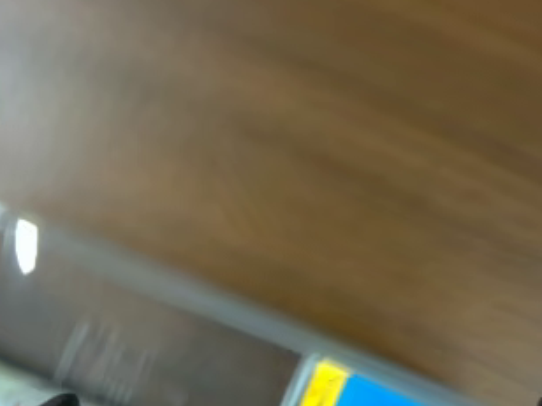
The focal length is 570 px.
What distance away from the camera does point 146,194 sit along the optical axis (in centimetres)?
29.9

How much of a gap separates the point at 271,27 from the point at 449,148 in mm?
114

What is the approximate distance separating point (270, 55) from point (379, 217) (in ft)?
0.336

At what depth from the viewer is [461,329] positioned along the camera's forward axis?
292mm

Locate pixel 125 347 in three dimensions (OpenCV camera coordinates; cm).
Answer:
(-7.2, 7.3, 29.4)

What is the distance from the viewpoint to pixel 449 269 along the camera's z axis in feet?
0.965

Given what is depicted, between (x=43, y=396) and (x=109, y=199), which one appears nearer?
(x=43, y=396)

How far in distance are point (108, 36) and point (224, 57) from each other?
0.198ft

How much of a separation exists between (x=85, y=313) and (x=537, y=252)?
0.238m

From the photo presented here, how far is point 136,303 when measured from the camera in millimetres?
296

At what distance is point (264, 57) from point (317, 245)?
0.336ft

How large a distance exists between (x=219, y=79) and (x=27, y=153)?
0.341 feet

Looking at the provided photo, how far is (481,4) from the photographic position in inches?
11.91

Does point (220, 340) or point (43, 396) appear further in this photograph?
point (220, 340)

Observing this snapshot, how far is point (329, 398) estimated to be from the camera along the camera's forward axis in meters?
0.214

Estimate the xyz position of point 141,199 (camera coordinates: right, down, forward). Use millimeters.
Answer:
(-65, -2, 299)

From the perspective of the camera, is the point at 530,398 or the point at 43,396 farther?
the point at 530,398

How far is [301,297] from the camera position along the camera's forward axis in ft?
0.966

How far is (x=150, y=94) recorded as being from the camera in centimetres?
30.2

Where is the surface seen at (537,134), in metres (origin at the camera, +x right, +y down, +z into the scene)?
(0.145, -0.037, 0.298)

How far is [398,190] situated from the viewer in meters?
0.297
